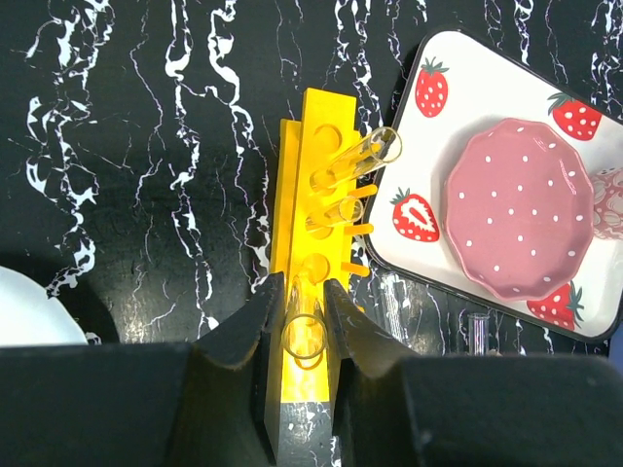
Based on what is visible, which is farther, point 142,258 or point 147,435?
point 142,258

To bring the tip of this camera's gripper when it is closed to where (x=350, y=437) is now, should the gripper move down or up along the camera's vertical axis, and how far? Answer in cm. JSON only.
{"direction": "down", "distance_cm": 2.2}

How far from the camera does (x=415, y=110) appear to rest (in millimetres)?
393

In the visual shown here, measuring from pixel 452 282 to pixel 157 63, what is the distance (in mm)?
352

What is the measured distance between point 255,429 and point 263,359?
0.01 meters

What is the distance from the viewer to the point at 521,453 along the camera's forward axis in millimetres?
30

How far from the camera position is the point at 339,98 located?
0.28m

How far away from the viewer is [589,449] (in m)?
0.03

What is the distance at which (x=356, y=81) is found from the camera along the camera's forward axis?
38.2cm

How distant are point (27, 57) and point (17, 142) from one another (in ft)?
0.23

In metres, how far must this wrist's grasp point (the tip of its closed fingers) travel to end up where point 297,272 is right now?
0.12

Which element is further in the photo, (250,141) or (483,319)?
(483,319)

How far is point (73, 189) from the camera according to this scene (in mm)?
316

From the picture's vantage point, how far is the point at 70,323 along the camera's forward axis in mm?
278

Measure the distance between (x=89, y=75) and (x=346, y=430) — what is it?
35.7cm

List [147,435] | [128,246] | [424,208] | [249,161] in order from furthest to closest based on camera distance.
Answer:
[424,208] → [249,161] → [128,246] → [147,435]

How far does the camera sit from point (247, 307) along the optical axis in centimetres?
10.6

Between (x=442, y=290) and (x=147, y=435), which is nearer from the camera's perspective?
(x=147, y=435)

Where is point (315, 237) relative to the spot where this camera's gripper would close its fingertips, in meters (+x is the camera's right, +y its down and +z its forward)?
(0.004, -0.019, 0.127)

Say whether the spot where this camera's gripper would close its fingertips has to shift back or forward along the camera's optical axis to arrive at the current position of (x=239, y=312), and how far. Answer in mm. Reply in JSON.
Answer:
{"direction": "back", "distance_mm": 47}

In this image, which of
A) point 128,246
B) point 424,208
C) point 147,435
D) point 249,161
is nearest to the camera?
point 147,435

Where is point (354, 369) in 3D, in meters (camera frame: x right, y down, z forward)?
(0.008, 0.024, 0.069)

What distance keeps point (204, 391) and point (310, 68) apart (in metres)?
0.37

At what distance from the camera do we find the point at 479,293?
0.40 metres

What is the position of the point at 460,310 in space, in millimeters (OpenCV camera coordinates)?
(162, 81, 414)

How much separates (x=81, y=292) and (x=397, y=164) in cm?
31.5

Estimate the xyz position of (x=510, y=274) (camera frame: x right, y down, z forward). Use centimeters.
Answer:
(21.7, 4.2, 41.4)
